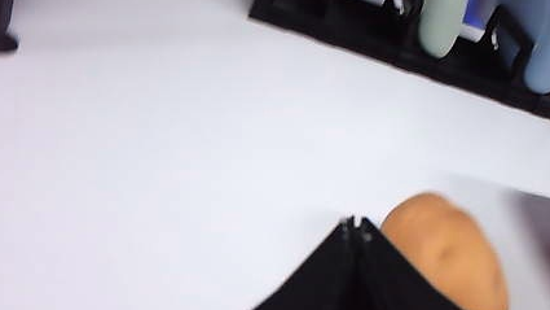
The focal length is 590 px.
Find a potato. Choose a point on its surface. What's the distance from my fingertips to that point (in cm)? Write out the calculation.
Where the fingertips would meet: pixel (354, 237), depth ≈ 13.3 cm
Potato: pixel (449, 254), depth ≈ 31.7 cm
Forward = object depth − fingertip depth = 31.7 − 13.3 = 18.4 cm
Right of the fingertips ≈ 5.1 cm
Down from the fingertips ≈ 4.6 cm
Distance = √(forward² + right² + down²) = √(18.4² + 5.1² + 4.6²) = 19.6 cm
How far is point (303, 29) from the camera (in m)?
0.593
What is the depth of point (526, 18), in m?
0.670
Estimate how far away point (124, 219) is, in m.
0.319
